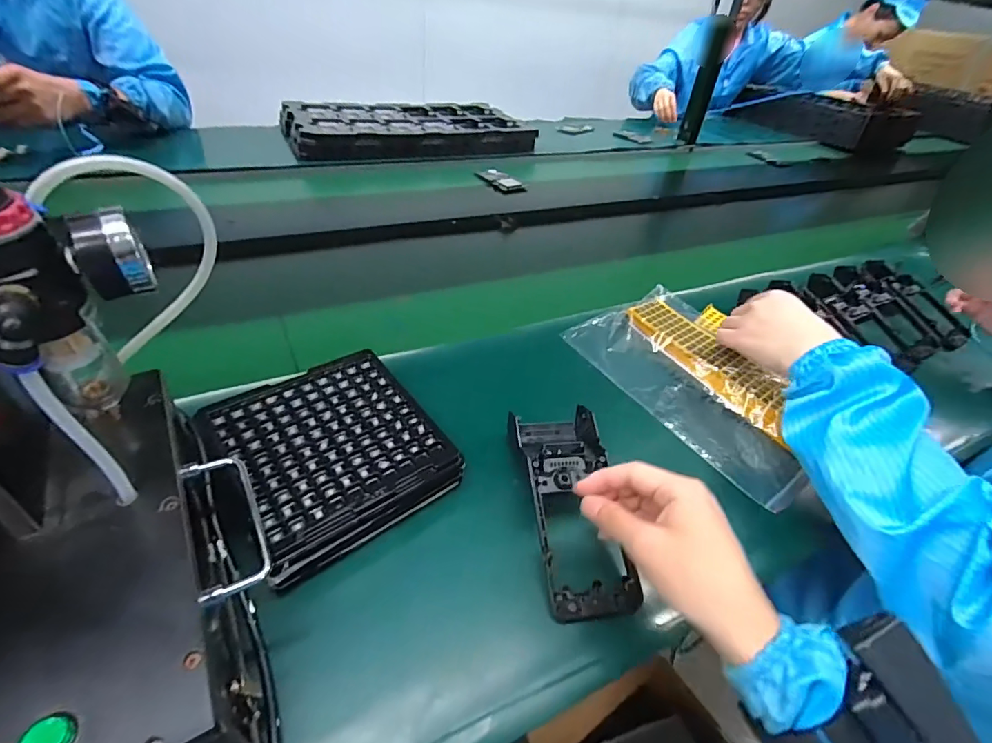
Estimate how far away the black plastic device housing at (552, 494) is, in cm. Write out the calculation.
Edge pixels: (549, 422), (598, 620)
Actual span ≈ 17.3 cm
Span in the image = √((598 − 549)² + (620 − 422)²) = 204 px
Focal length ≈ 470 px
Distance = focal length × actual span / span in the image = 470 × 17.3 / 204 = 39.9 cm
